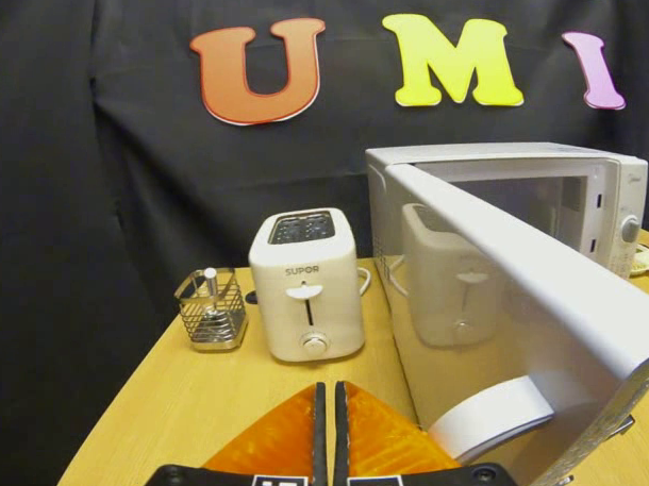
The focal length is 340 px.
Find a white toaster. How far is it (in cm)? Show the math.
Pixel: (302, 254)
Edges: (255, 291), (358, 279)
Apparent size = √((358 − 255)² + (291 − 279)²) = 104 px
Physical size ≈ 10.8 cm
Distance from the camera = focal length × physical size / apparent size = 340 × 10.8 / 104 = 35.3 cm
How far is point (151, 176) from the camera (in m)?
0.657
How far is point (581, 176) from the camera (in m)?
0.386
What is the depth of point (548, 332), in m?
0.087
